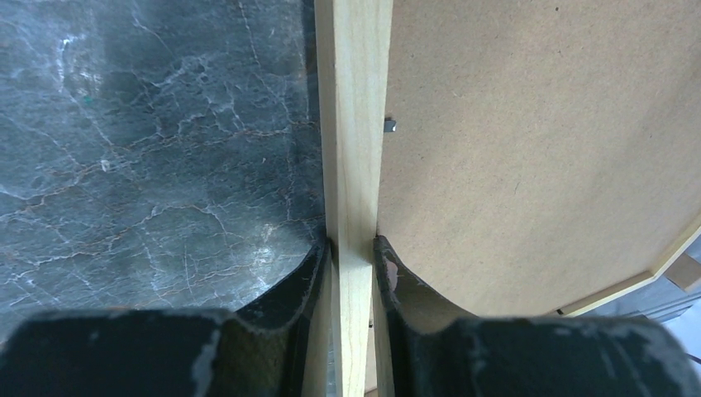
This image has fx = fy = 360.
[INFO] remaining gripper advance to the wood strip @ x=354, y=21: 0.4in
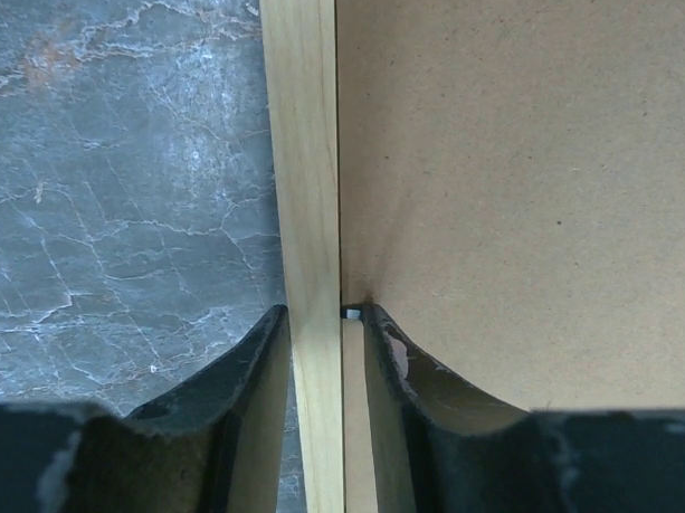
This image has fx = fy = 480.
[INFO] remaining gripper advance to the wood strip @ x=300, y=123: 0.6in
